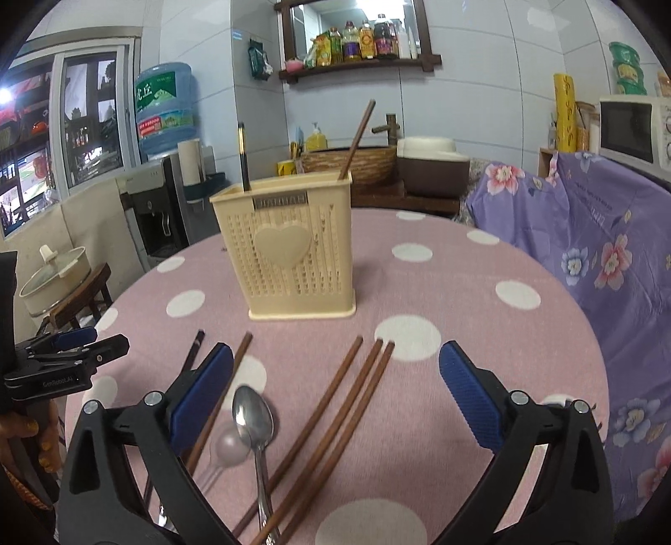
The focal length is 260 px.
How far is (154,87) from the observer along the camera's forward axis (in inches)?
23.43

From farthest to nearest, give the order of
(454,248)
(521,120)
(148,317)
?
(521,120) > (454,248) > (148,317)

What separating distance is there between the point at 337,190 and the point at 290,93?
1219 millimetres

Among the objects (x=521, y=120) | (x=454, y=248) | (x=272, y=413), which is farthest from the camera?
(x=521, y=120)

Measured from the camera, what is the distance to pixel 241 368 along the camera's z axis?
0.237 m

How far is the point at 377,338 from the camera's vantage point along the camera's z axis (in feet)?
0.859

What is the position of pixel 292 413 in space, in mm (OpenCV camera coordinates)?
(-36, 120, 190)

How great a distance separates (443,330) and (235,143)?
3.264 ft

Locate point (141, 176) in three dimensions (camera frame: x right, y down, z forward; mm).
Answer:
(-760, -366, 742)

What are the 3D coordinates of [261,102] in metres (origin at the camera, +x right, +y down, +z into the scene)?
(-0.336, -0.753, 0.941)

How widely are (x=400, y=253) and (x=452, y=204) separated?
0.410 m

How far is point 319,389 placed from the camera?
0.696 ft

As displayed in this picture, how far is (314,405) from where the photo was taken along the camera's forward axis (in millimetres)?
198

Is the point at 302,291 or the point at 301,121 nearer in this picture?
the point at 302,291

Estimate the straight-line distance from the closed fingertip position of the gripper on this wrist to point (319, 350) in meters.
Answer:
0.135

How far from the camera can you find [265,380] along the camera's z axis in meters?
0.223

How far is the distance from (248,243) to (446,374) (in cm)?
21.8

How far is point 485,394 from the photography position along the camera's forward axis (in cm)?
6.7

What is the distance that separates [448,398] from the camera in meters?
0.186

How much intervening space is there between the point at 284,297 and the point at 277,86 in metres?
1.221

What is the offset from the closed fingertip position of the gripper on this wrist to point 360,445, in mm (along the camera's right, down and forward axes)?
(17, 94, 31)

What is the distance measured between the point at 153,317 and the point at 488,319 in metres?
0.462

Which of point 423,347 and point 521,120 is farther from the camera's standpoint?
point 521,120

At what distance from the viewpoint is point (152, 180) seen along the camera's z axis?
73.6cm

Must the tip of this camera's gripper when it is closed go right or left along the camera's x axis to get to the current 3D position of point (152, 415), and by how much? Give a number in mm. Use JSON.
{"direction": "left", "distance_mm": 56}

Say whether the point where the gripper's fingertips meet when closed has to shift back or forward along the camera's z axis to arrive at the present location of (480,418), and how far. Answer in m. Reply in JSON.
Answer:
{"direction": "back", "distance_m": 0.063}

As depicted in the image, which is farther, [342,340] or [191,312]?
[191,312]
